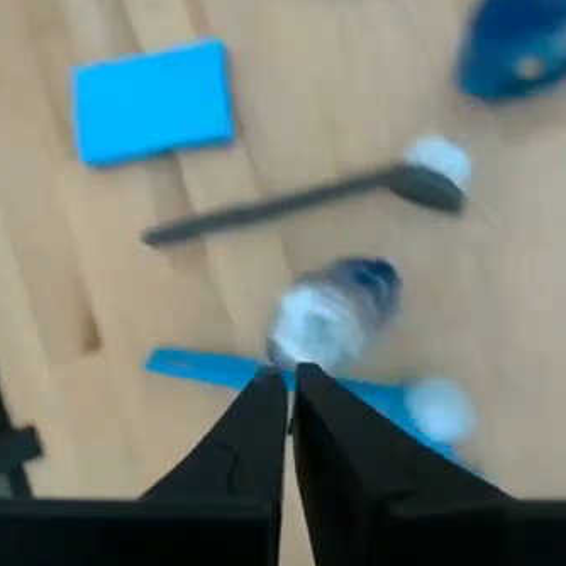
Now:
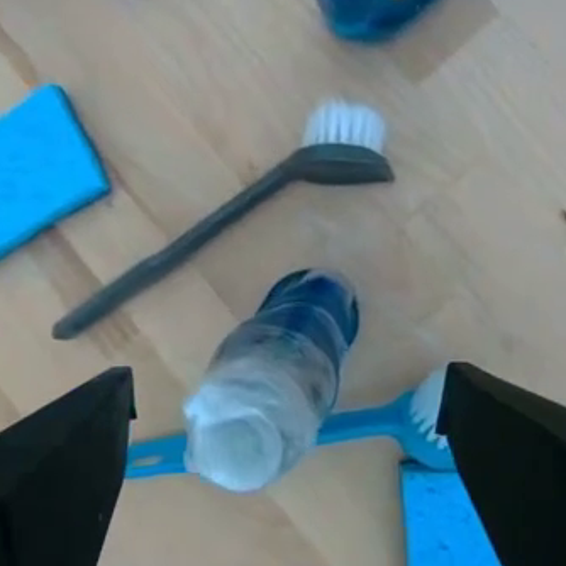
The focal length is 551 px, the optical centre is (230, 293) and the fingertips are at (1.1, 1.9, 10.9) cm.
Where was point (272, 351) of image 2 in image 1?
[344, 287]
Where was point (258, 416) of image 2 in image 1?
[334, 319]
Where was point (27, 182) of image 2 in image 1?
[168, 110]
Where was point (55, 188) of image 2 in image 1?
[188, 124]
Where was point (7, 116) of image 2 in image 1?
[171, 53]
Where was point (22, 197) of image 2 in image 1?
[161, 120]
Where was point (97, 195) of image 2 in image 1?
[221, 140]
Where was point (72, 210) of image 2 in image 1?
[195, 145]
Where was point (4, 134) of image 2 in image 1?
[162, 66]
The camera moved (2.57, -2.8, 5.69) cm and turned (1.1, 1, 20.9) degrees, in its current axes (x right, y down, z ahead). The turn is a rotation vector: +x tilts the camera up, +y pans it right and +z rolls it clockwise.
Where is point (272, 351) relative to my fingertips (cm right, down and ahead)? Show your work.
Same point in image 1: (344, 287)
Lens distortion: small
Without the rotation = (344, 287) rotated by (-1.1, -1, -20.9) degrees = (326, 259)
Parallax in y = 259 - 351 = -92 px
Pixels from centre = 259 - 293 = -34 px
Depth = (focal length * move down - pixels from centre * move ahead) / parallax = (551 * (-2.8) - (-34) * 5.69) / (-92) = (-1542.8 - (-193.46)) / (-92) = -1349.34 / (-92) = 14.7 cm
Right of the camera = (x - centre x) * depth / focal length = (272 - 230) * 14.7 / 551 = 1.1 cm
Down from the camera = (y - centre y) * depth / focal length = (351 - 293) * 14.7 / 551 = 1.5 cm
Offset = (right, down, depth) - fingertips = (1.1, 1.5, 14.7) - (1.1, 1.9, 10.9) = (0.0, -0.4, 3.8) cm
Between the fingers? no
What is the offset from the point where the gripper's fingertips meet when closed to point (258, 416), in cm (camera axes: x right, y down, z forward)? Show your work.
Same point in image 1: (334, 319)
Lens distortion: small
Without the rotation = (334, 319) rotated by (-1.1, -1, -20.9) degrees = (329, 292)
Parallax in y = 292 - 416 = -124 px
Pixels from centre = 292 - 293 = -1 px
Depth = (focal length * move down - pixels from centre * move ahead) / parallax = (551 * (-2.8) - (-1) * 5.69) / (-124) = (-1542.8 - (-5.69)) / (-124) = -1537.11 / (-124) = 12.4 cm
Right of the camera = (x - centre x) * depth / focal length = (258 - 230) * 12.4 / 551 = 0.6 cm
Down from the camera = (y - centre y) * depth / focal length = (416 - 293) * 12.4 / 551 = 2.8 cm
Offset = (right, down, depth) - fingertips = (0.6, 2.8, 12.4) - (1.1, 1.9, 10.9) = (-0.5, 0.9, 1.5) cm
Between the fingers? maybe
